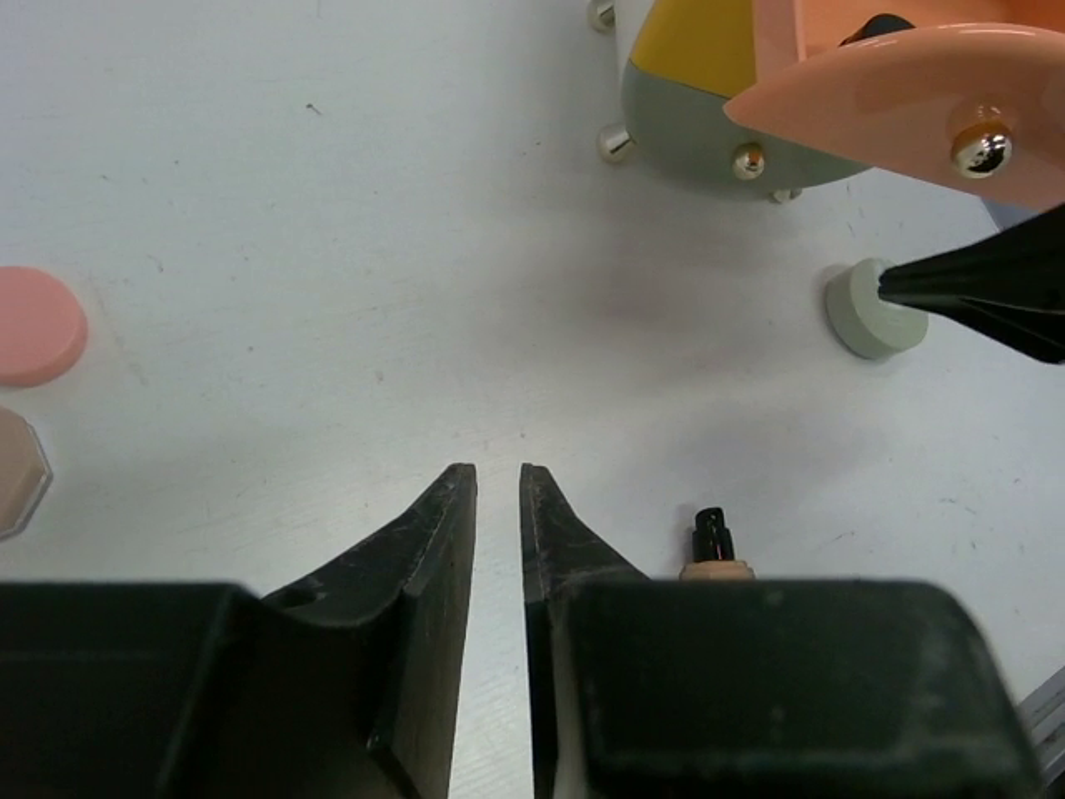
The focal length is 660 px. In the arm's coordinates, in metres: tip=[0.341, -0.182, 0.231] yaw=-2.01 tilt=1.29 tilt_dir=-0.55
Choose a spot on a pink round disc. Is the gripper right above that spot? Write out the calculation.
Pink round disc: at (37, 325)
Where the gripper would land: (365, 582)
Gap right in the picture ≈ -0.165 m
Gap up in the picture ≈ 0.106 m
Picture right, in the arm's axes = (cos(yaw), sin(yaw)) = (cos(-2.01), sin(-2.01)) = (-0.425, -0.905)
Picture up, in the arm's axes = (-sin(yaw), cos(yaw)) = (0.905, -0.425)
Move = gap right × picture right + gap up × picture up = -0.165 × (-0.425, -0.905) + 0.106 × (0.905, -0.425) = (0.166, 0.104) m
New position = tip + move = (0.341, -0.182) + (0.166, 0.104) = (0.507, -0.078) m
Distance to move = √(0.166² + 0.104²) = 0.196 m
Lined up (within 0.02 m)? 0.196 ≥ 0.02, so no
